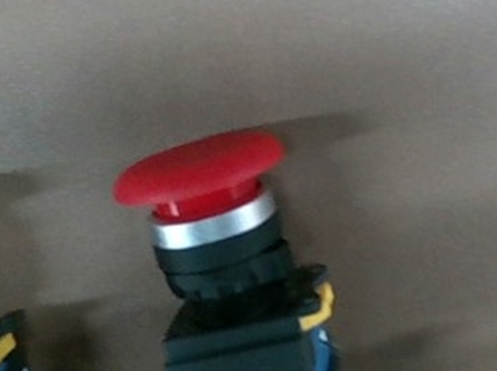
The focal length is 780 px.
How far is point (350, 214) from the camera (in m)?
0.20
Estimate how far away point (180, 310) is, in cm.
18.9
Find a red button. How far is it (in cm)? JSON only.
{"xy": [202, 178], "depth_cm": 17.3}
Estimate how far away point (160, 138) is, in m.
0.20
